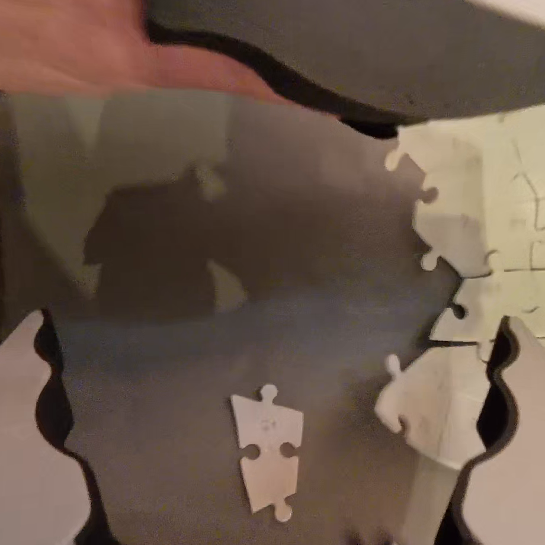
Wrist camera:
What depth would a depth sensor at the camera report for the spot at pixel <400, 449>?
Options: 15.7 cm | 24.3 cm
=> 15.7 cm
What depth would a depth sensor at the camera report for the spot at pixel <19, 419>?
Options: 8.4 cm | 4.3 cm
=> 8.4 cm
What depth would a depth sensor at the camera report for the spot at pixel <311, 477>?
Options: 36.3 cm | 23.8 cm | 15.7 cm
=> 15.7 cm
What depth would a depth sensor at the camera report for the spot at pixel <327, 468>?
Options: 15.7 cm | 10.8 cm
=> 15.7 cm
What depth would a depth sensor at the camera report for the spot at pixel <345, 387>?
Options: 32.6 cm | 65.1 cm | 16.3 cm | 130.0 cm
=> 16.3 cm
